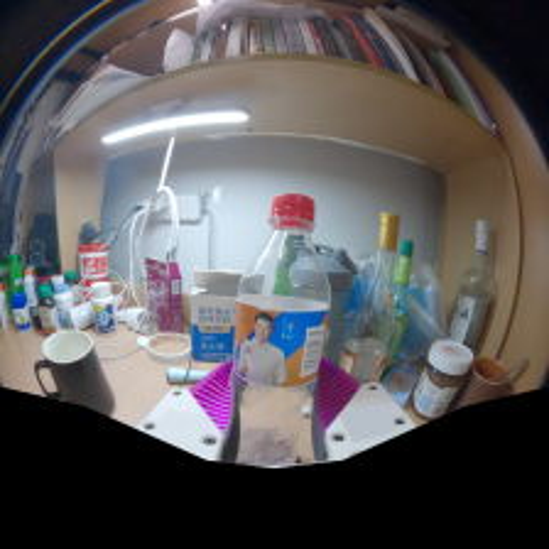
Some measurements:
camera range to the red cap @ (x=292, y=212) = 10.4cm
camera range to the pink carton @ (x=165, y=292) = 40.8cm
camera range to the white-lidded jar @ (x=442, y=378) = 19.2cm
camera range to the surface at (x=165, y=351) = 35.8cm
